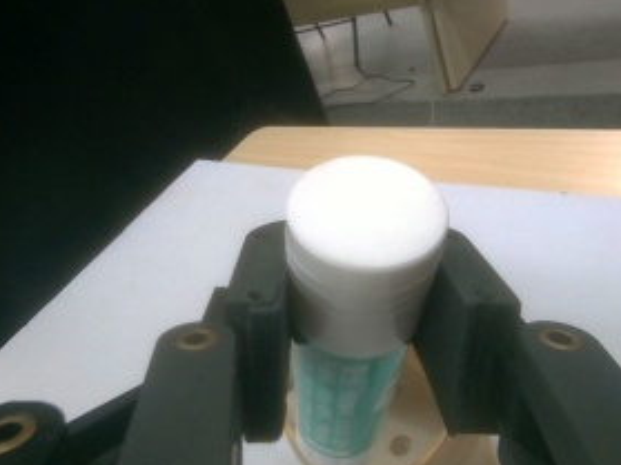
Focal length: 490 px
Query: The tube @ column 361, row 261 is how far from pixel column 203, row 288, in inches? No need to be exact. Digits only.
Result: 13
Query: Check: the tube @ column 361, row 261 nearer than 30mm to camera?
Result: Nope
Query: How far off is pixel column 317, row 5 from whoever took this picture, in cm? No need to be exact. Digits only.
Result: 179
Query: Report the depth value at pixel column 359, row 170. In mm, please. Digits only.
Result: 88
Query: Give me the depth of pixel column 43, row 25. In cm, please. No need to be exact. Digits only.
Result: 85
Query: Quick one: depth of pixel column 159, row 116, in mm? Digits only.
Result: 1047
